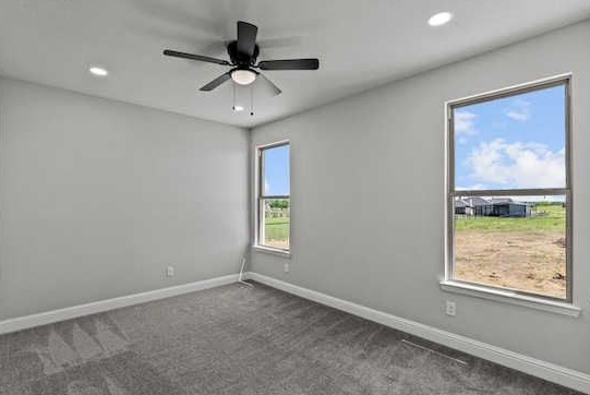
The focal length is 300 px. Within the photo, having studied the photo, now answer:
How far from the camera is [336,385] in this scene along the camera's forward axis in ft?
7.20

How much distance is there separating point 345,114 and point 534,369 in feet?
9.75

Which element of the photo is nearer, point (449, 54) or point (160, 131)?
point (449, 54)

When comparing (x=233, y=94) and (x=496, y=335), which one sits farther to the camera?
(x=233, y=94)

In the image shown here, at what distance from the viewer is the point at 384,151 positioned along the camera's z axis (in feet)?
11.1

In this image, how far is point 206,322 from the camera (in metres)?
3.22

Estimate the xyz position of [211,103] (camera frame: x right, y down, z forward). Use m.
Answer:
(-1.10, -1.22, 3.80)

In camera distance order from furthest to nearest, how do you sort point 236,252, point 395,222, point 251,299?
point 236,252, point 251,299, point 395,222

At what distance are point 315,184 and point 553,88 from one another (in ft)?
8.11

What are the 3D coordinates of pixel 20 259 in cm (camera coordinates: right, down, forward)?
(-288, 65, 291)

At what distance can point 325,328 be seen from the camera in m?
3.16

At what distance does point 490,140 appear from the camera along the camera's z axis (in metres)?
2.76

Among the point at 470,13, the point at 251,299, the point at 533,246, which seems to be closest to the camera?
the point at 470,13

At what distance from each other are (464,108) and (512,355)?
2.14 meters

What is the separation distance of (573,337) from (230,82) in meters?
3.62

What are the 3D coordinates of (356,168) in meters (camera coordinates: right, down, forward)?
(0.72, -0.35, 3.65)

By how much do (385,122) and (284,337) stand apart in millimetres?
2496

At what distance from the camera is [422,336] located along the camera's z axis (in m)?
3.00

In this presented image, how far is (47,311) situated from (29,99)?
2.29 m

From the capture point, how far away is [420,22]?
2.22m

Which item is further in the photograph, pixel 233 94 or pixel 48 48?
pixel 233 94

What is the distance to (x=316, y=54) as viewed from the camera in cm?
263

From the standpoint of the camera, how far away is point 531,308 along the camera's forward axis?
2.45 m
